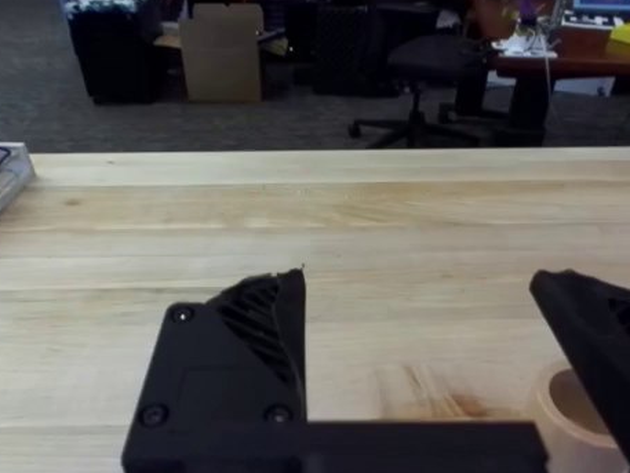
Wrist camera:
Operator: Need depth of the point at column 405, row 381 from the camera. In centimeters, please. Round it.
Robot: 36 cm.
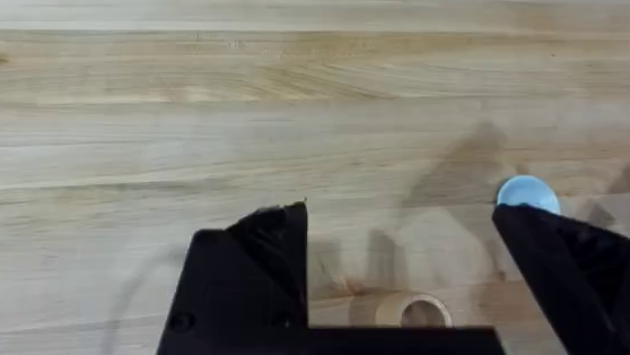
Operator: Need depth of the point at column 589, row 154 from the camera. In centimeters, please. Round it.
Robot: 53 cm.
